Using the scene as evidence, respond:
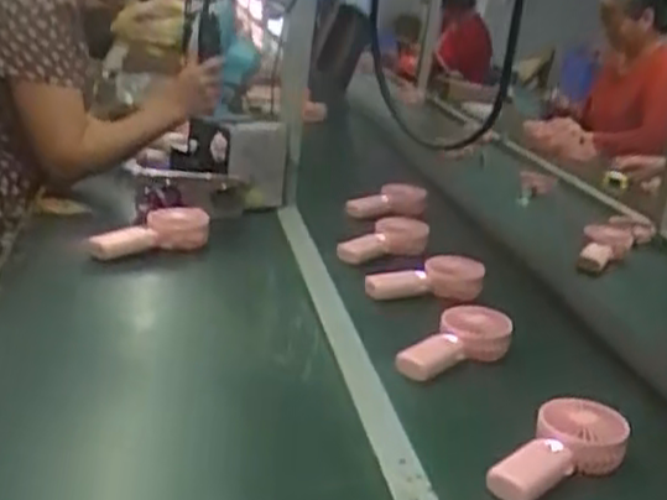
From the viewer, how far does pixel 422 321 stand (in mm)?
1409

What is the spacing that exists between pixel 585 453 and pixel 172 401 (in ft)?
1.477

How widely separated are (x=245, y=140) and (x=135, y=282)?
0.312m

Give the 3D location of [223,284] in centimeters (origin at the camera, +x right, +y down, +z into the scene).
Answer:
(-15.1, 4.7, 127.0)

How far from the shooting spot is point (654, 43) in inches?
104.73

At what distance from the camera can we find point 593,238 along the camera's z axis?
1574mm

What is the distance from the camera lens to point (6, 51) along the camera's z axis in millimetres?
1449

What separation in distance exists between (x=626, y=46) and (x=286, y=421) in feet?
7.023

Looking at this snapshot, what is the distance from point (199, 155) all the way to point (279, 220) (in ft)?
0.969

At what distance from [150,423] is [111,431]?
4.2cm

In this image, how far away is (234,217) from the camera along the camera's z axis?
1568 mm

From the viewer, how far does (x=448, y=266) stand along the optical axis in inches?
51.09

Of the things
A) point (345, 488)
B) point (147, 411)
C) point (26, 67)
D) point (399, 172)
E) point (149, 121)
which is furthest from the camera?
point (399, 172)

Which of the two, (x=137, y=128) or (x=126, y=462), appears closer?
(x=126, y=462)

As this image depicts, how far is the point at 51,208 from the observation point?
1.445 metres

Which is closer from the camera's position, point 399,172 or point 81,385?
point 81,385

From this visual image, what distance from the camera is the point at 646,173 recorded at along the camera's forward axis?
2.094 meters

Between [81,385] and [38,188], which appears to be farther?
[38,188]

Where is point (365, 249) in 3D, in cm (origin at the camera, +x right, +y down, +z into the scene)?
(5.0, -0.1, 141.1)

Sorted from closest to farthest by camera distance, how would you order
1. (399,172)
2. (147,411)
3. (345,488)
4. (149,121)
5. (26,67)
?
(345,488) → (147,411) → (26,67) → (149,121) → (399,172)

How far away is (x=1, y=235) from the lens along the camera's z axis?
1.607 m

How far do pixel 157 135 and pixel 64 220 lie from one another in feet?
1.082

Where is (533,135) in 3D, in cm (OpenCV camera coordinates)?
(52.7, -30.1, 239.0)
